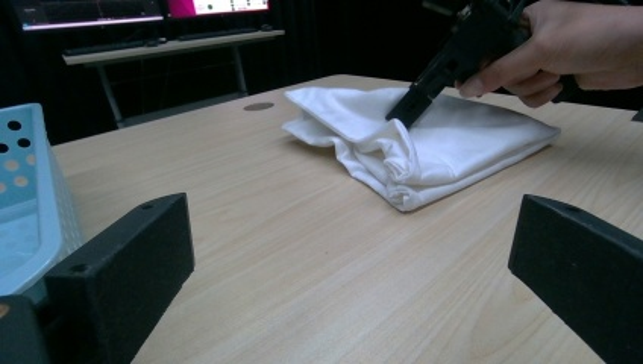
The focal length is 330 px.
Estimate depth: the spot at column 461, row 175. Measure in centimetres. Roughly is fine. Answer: approx. 25 cm
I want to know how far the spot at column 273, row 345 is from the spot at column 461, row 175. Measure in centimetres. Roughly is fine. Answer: approx. 18 cm
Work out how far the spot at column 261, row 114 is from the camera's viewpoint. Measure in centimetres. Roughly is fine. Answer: approx. 50 cm
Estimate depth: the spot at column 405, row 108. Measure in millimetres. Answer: approx. 301 mm
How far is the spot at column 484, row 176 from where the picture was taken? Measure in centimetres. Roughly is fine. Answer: approx. 27 cm
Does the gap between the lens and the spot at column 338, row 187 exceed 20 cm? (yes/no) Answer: yes
